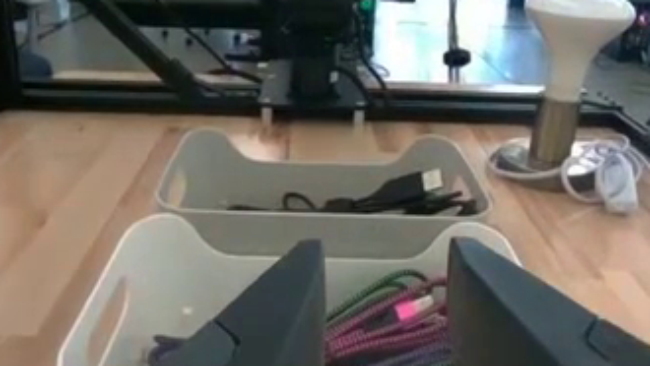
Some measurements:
how much left or right till im lined up with the white bin at <215, 180>
[cm] Use signs: + is right.
-9.8

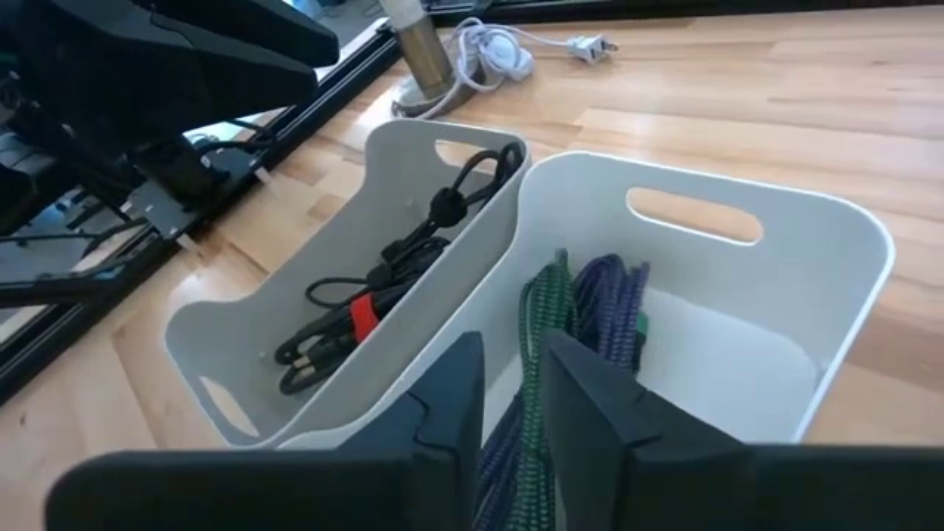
how much left or right till im lined up with the white bin at <224, 337>
[cm] Use signs: + is right.
-15.5

